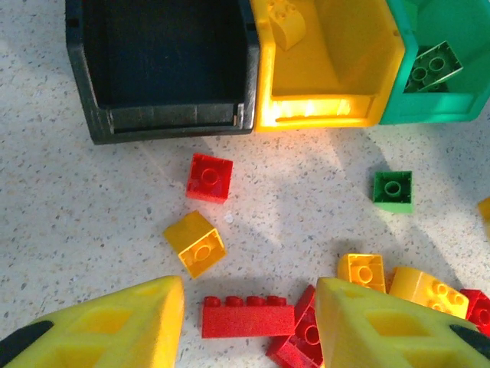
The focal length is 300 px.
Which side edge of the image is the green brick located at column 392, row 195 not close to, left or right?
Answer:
left
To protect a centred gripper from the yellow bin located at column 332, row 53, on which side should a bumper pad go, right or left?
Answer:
right
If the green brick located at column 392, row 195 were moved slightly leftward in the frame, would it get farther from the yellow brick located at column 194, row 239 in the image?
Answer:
no
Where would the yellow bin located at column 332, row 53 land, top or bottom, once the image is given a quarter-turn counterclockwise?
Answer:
top
